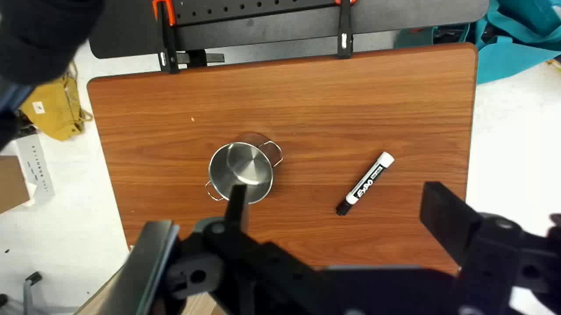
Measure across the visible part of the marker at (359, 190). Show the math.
True size ≈ 12.4 cm
Edge pixels: (339, 214), (390, 154)
Apparent size = √((390 − 339)² + (214 − 154)²) = 79 px
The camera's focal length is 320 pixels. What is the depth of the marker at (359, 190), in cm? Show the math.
Depth = focal length × true size / apparent size = 320 × 12.4 / 79 = 50.2 cm
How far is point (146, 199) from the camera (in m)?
0.592
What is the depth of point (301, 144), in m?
0.496
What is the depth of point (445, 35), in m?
0.934
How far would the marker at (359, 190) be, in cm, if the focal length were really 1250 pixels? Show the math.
Depth = focal length × true size / apparent size = 1250 × 12.4 / 79 = 196.2 cm
